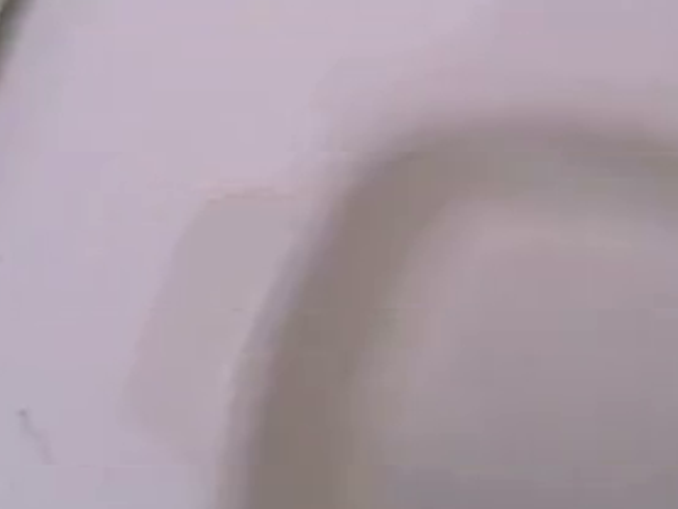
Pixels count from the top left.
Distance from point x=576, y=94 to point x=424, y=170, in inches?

1.7 inches or so.

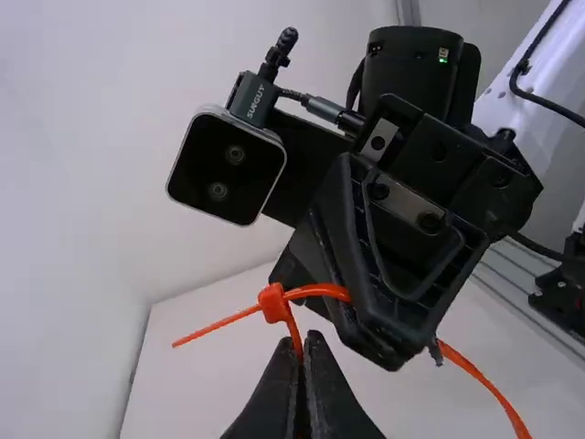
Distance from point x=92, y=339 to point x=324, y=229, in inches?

26.6 inches or so.

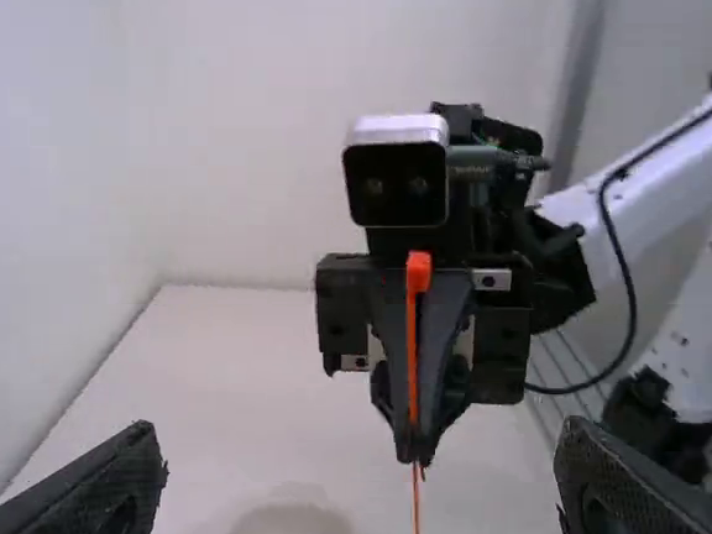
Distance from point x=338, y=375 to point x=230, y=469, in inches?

9.3 inches or so.

